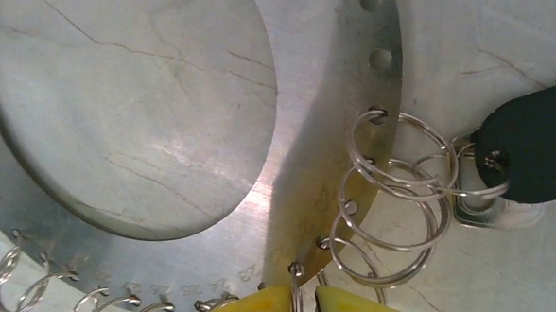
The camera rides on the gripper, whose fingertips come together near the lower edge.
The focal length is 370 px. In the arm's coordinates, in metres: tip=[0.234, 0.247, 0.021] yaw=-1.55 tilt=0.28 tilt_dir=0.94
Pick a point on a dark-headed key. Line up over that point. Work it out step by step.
Dark-headed key: at (554, 144)
Spot straight below the gripper: (310, 285)
Offset right in the picture ~ 0.050 m
Offset up in the picture ~ 0.042 m
Picture right, in the arm's axes = (cos(yaw), sin(yaw)) = (cos(-1.55), sin(-1.55)) = (0.021, -1.000)
Picture up, in the arm's axes = (-sin(yaw), cos(yaw)) = (1.000, 0.021)
Move = offset right * picture right + offset up * picture up = 0.050 * (0.021, -1.000) + 0.042 * (1.000, 0.021) = (0.043, -0.049) m
New position = tip + move = (0.234, 0.247) + (0.043, -0.049) = (0.277, 0.198) m
Length of the move = sqrt(0.043**2 + (-0.049)**2) = 0.065 m
Lined up already (within 0.02 m)? 0.065 >= 0.02, so no
